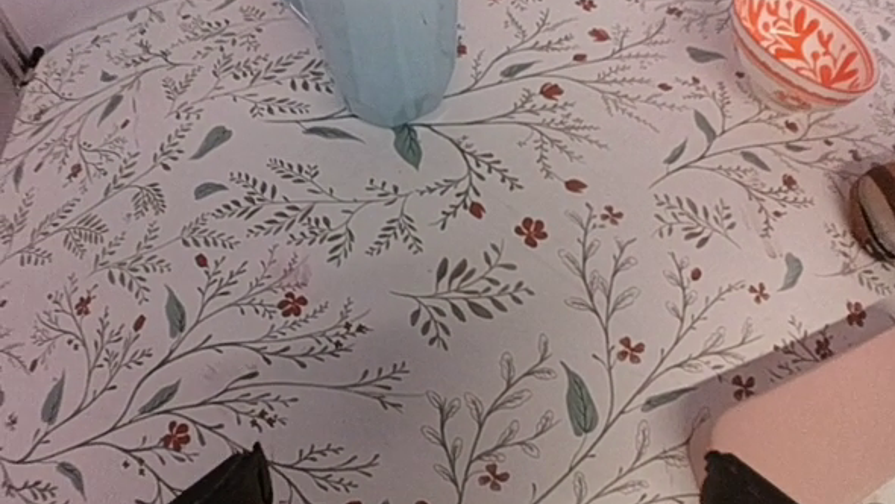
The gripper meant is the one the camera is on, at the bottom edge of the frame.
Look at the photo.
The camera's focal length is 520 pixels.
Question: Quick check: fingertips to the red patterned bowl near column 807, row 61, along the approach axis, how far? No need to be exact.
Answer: Something like 11 inches.

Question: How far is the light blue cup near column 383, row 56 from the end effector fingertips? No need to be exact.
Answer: 8 inches from the fingertips.

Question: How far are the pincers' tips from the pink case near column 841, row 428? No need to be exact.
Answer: The gap is 7 inches.

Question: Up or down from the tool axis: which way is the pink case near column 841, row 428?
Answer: In the gripper's frame, pointing straight at the pink case near column 841, row 428 requires the gripper to move down.

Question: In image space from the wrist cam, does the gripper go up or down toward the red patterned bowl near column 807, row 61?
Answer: Shift up, then it points at the red patterned bowl near column 807, row 61.

